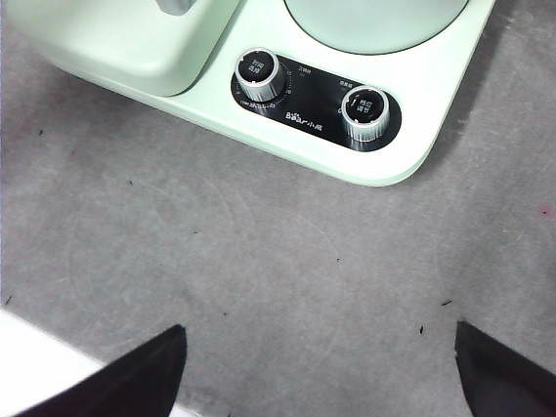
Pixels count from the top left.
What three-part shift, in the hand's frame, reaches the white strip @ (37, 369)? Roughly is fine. 23 centimeters left; 16 centimeters down; 19 centimeters forward
